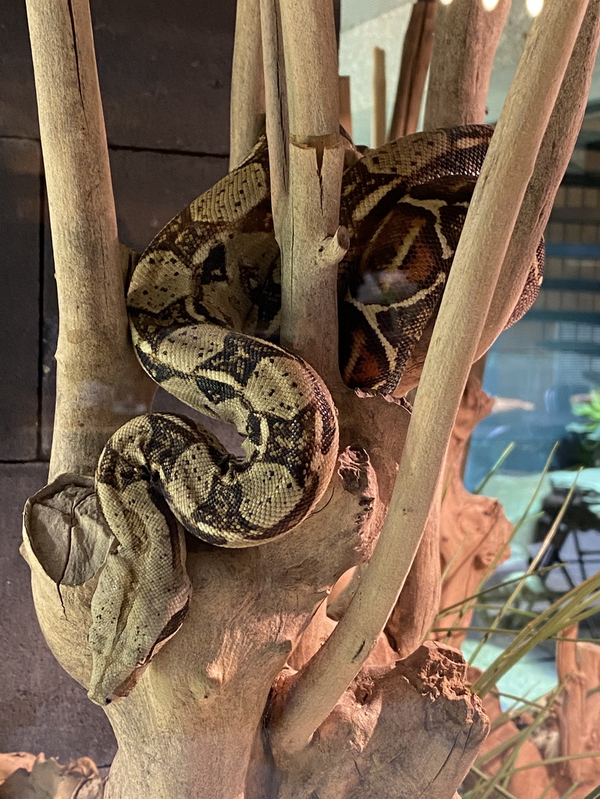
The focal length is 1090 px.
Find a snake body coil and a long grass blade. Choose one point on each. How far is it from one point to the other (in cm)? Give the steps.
Snake body coil: at (258, 377), depth ~ 79.6 cm
Long grass blade: at (530, 566), depth ~ 115.6 cm
Difference across the image ~ 33.7 cm
Depth difference = 115.6 - 79.6 = 36.0 cm
Straight-line distance = sqrt(difference across the image**2 + depth difference**2) = sqrt(33.7**2 + 36.0**2) = 49.3 cm
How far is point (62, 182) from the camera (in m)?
0.793
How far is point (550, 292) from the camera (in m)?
1.105
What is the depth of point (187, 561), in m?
0.819
